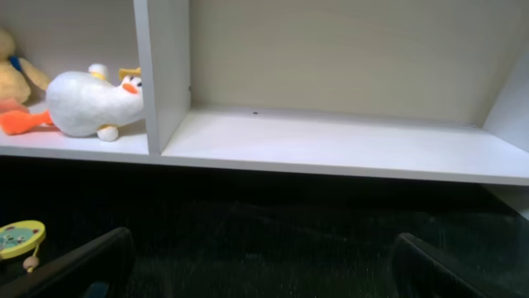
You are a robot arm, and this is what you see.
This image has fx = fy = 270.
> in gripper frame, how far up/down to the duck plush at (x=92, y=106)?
2.5 cm down
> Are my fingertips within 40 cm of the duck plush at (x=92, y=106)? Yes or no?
Yes
